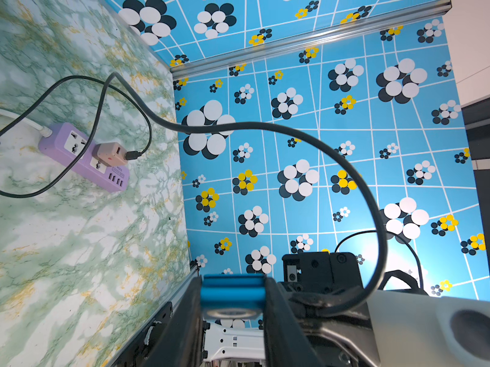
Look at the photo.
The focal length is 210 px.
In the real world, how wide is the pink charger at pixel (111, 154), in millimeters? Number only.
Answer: 56
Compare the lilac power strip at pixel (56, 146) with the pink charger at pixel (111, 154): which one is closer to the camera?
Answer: lilac power strip
